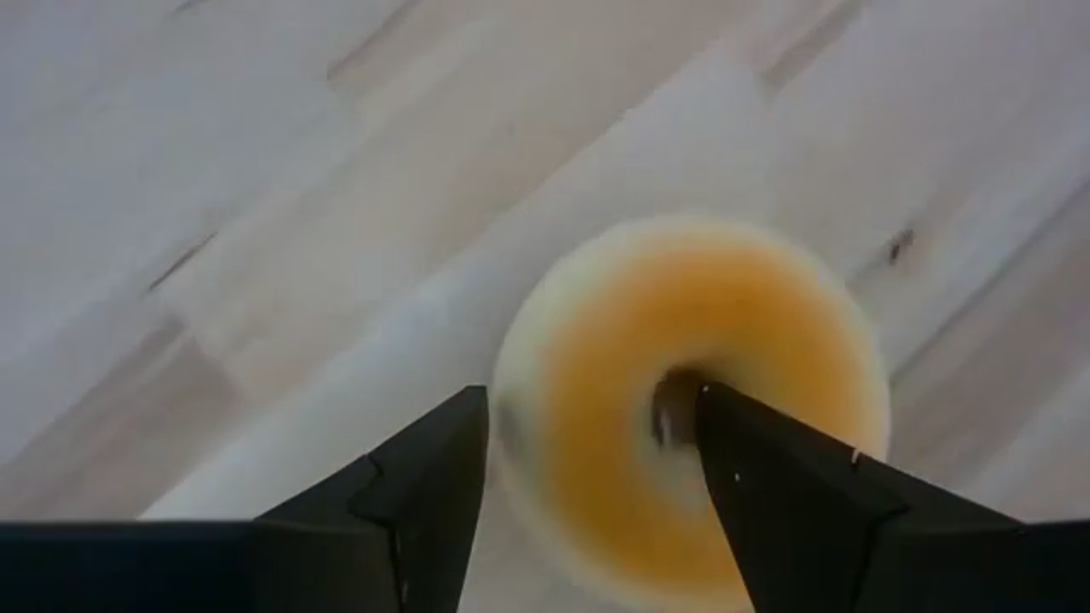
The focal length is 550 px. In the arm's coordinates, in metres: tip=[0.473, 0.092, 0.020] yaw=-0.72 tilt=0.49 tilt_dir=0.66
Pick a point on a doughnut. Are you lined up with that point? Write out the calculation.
Doughnut: at (690, 295)
Going straight down, the gripper lands at: (590, 406)
Offset right in the image ≈ 0.022 m
Offset up in the image ≈ 0.023 m
Image right, in the arm's axes = (cos(yaw), sin(yaw)) = (cos(-0.72), sin(-0.72)) = (0.752, -0.659)
Image up, in the arm's axes = (-sin(yaw), cos(yaw)) = (0.659, 0.752)
Move = offset right * image right + offset up * image up = 0.022 * (0.752, -0.659) + 0.023 * (0.659, 0.752) = (0.032, 0.003) m
Target = tip + move = (0.473, 0.092) + (0.032, 0.003) = (0.505, 0.095) m
Length of the move = sqrt(0.032^2 + 0.003^2) = 0.032 m
Lined up (within 0.02 m)? 0.032 >= 0.02, so no
